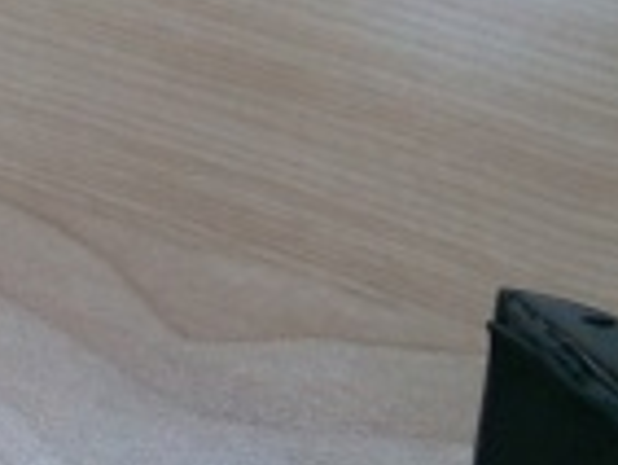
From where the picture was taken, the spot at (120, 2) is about 6.7 inches away.
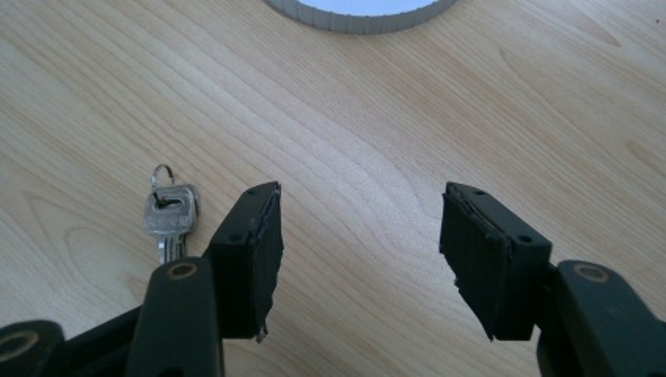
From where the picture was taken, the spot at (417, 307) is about 7.0 inches away.
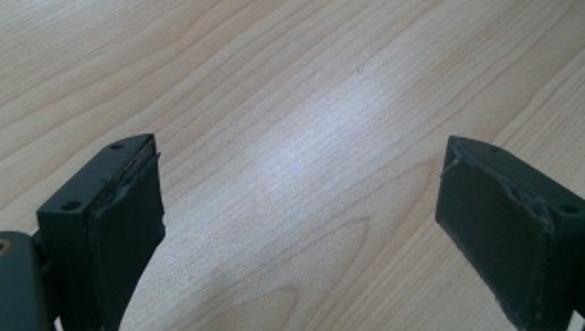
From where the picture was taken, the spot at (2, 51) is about 7.3 inches away.
